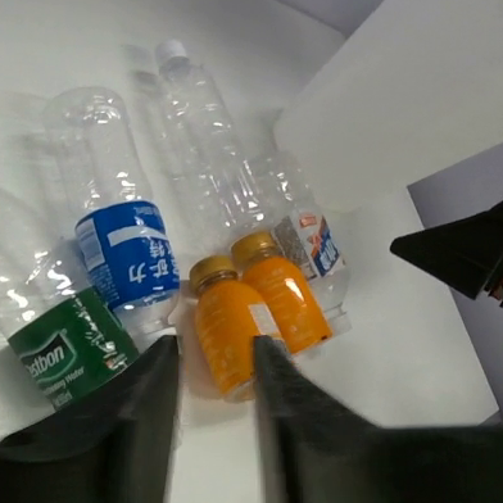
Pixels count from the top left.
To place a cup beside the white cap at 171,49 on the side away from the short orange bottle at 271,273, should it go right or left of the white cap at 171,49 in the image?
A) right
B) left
B)

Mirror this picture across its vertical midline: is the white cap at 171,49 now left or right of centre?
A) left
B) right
B)

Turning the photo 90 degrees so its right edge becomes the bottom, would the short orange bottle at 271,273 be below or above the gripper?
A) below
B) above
A)

